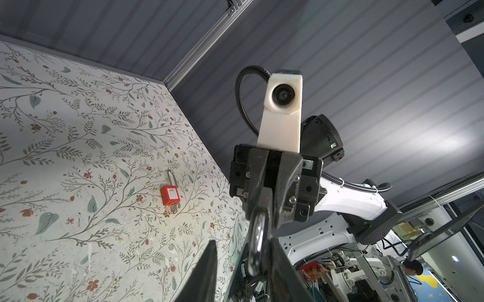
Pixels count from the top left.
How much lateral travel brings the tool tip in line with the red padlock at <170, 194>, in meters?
0.184 meters left
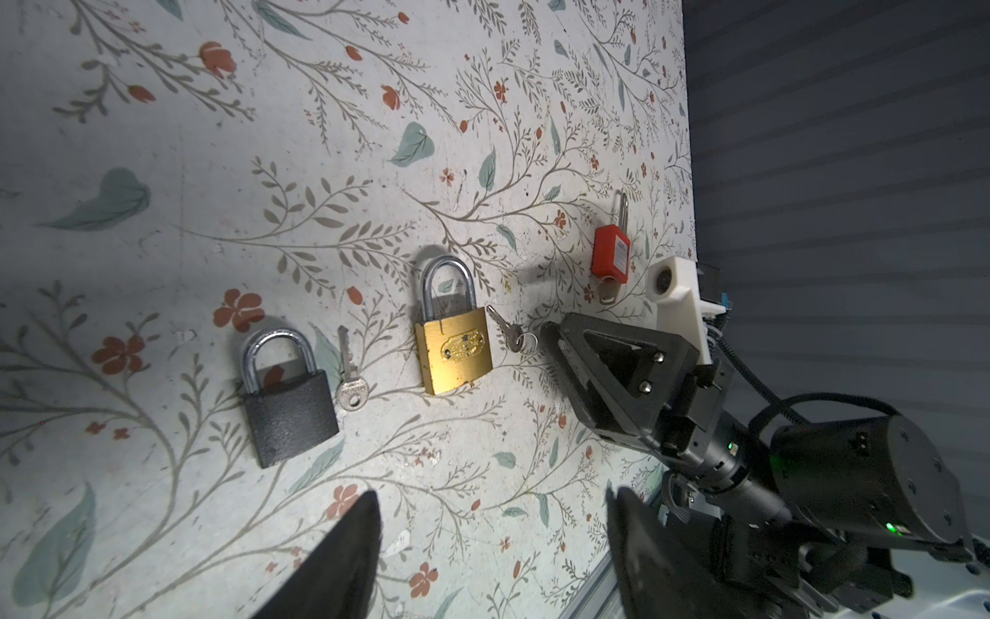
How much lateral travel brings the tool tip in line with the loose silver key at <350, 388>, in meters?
0.070 meters left
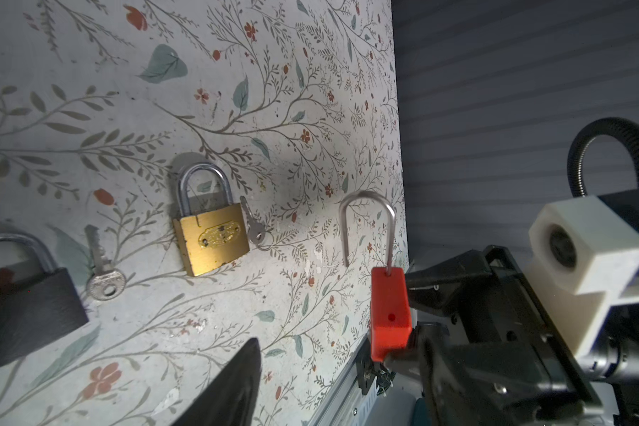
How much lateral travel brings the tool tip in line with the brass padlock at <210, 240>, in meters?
0.091 meters left
